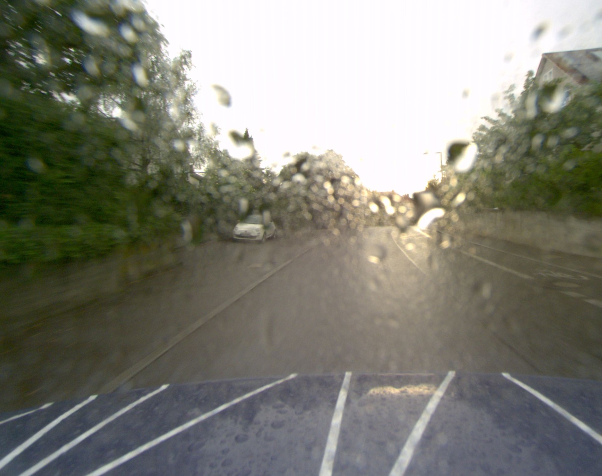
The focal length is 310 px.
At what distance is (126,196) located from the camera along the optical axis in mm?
8572

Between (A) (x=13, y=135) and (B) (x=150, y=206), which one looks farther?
(B) (x=150, y=206)

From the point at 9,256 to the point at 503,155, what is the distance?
14.3 m

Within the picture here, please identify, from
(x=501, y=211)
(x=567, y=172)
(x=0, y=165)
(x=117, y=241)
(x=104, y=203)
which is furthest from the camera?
(x=501, y=211)

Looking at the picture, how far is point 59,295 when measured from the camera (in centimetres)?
568

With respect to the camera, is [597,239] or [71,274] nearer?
[71,274]

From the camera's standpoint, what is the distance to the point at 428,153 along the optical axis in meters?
31.6

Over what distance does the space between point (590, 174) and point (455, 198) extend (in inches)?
467

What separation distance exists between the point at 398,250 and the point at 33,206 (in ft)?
36.7

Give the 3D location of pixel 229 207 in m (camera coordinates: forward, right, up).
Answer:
(19.00, -4.03, 1.85)

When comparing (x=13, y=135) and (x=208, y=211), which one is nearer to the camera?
(x=13, y=135)

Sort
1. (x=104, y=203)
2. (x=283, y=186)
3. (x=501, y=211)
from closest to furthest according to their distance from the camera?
1. (x=104, y=203)
2. (x=501, y=211)
3. (x=283, y=186)

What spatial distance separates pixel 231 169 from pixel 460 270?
1560cm

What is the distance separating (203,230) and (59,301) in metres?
13.9

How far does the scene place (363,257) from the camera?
10999 millimetres

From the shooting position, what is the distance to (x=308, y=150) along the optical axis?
47.9 metres

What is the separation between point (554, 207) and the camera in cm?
900

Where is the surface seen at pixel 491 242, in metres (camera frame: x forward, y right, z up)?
(13.47, 9.22, -0.26)

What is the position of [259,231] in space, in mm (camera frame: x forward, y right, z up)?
(16310, -1973, 385)

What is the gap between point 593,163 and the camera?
26.7ft

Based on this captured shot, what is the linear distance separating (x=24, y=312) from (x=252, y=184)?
17395mm

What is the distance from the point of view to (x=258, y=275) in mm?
8788

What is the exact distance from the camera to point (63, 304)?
5.74 m
